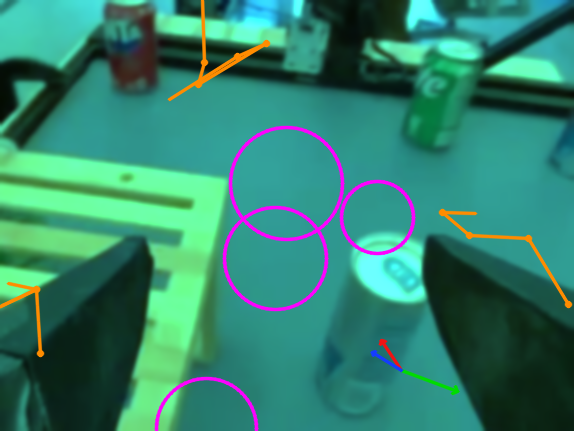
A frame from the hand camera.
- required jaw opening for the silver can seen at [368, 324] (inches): 1.9
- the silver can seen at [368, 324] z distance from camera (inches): 11.4
